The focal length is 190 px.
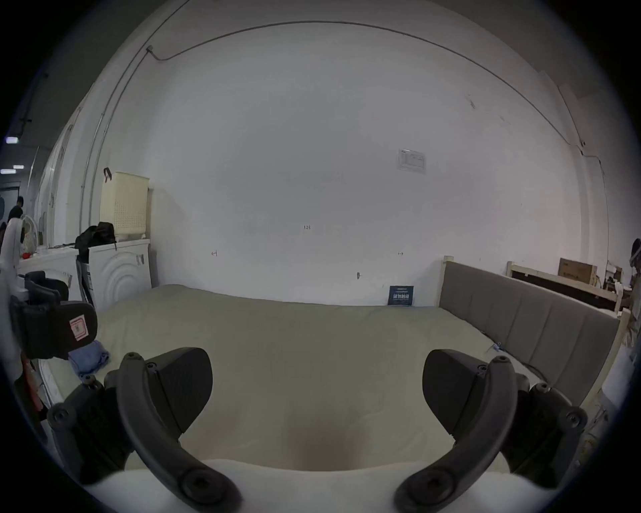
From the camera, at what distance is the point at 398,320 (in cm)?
90.0

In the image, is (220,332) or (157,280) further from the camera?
(157,280)

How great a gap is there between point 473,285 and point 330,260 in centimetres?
84.4

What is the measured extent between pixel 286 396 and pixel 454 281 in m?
1.07

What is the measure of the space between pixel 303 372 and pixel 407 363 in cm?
35.3

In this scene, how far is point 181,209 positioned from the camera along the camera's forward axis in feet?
3.73

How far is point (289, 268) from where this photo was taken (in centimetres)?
117.5

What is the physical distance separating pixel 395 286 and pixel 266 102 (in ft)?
5.15

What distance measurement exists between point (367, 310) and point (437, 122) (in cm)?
147.2

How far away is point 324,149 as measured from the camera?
1081 mm

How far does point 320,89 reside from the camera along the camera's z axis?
3.327 ft

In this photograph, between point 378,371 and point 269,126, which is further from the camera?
point 269,126

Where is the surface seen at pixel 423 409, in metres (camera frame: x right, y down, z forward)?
(0.268, 0.399, 0.341)

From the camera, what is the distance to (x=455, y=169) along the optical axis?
1.07 metres

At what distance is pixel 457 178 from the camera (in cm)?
107.9

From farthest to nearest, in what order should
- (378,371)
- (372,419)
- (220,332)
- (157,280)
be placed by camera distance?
(157,280)
(220,332)
(378,371)
(372,419)

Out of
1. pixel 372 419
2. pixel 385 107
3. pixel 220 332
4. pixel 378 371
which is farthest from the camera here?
pixel 385 107

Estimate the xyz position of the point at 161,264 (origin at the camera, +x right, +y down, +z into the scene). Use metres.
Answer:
(-1.299, 0.062, 1.192)

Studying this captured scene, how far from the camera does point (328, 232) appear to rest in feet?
3.77

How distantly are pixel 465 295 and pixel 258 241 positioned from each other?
4.141 feet

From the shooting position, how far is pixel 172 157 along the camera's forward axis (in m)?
1.08

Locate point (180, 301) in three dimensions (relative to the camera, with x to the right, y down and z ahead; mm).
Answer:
(-828, 262, 906)

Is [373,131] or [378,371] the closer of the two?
[378,371]
